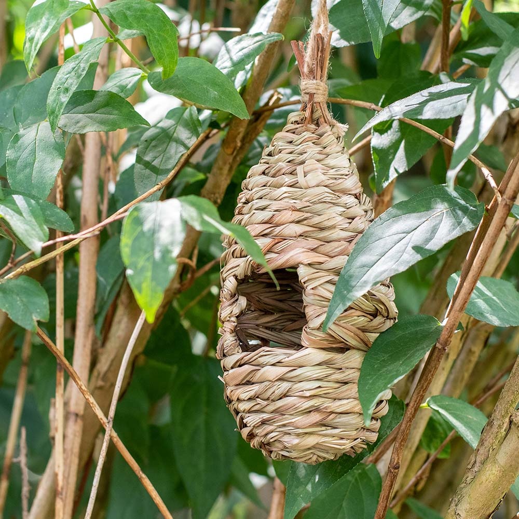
The estimated width of the woven grass birdhouse is 3.7in.
Along its longest axis, the light green leaf near (405, 240) measures 4.0in.
The real-world length of the woven grass birdhouse comes to approximately 10.1in.
The distance from the woven grass birdhouse near (308, 269) to the light green leaf near (405, 240) is 2.4in.
